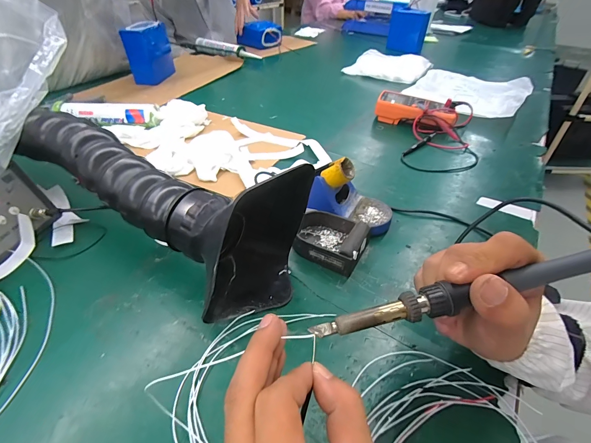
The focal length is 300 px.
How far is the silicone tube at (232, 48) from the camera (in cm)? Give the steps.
Edges: (194, 45), (262, 57)
Physical span: about 25.6 cm
Span in pixels = sqrt((262 - 194)^2 + (57 - 45)^2) = 69 px
Depth = focal length * physical span / span in pixels = 300 * 25.6 / 69 = 111.3 cm
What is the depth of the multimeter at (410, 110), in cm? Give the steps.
Edges: (375, 104), (456, 122)
Physical span: about 20.5 cm
Span in pixels = sqrt((456 - 375)^2 + (122 - 104)^2) = 83 px
Depth = focal length * physical span / span in pixels = 300 * 20.5 / 83 = 74.1 cm
